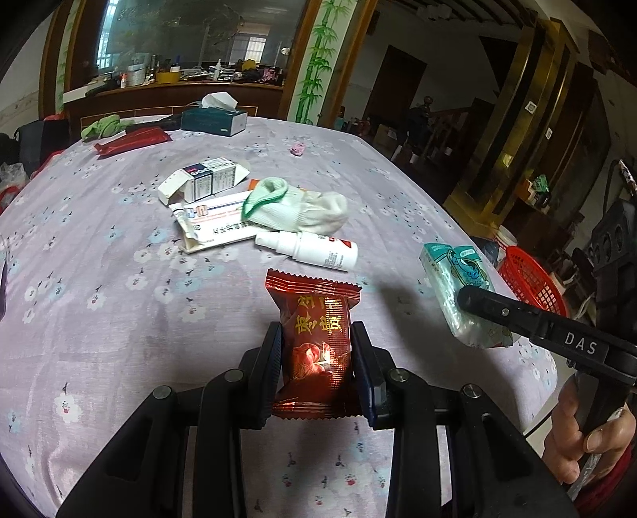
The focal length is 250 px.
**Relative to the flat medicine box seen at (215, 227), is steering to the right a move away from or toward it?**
away from

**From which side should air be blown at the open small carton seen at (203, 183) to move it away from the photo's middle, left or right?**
right

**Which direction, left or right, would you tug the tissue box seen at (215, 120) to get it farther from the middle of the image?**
left

